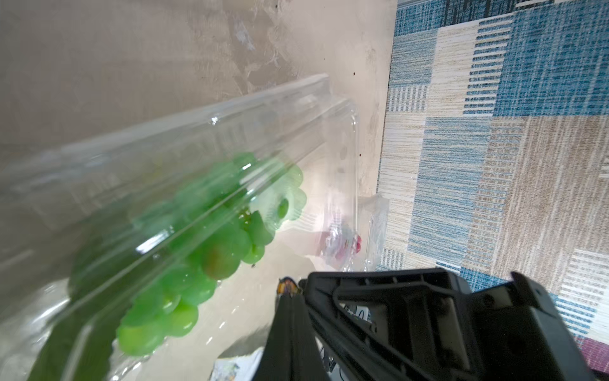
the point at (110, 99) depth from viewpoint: 0.104 meters.
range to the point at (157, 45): 0.117 meters.
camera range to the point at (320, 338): 0.107 meters.
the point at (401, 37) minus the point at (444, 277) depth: 0.499 meters.
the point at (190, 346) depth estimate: 0.162 meters.
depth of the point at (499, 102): 0.524 meters.
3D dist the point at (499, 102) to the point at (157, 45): 0.720 meters.
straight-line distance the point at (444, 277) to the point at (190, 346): 0.181 meters.
